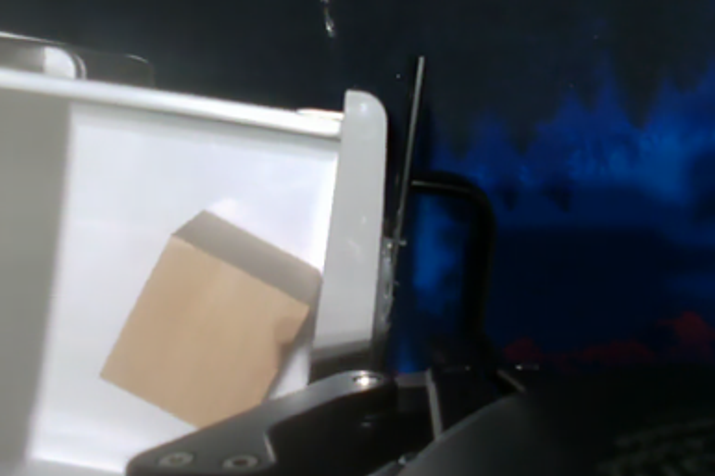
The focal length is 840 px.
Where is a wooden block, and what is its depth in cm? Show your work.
Location: (228, 297)
Endpoints: (168, 412), (258, 239)
Size in the image = sqrt((258 - 168)^2 + (412 - 239)^2) = 195 px
Actual size: about 6.4 cm
Depth = focal length * actual size / size in the image = 840 * 6.4 / 195 = 27.6 cm
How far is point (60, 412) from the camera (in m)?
0.311
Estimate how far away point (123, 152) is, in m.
0.301
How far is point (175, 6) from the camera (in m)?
0.401
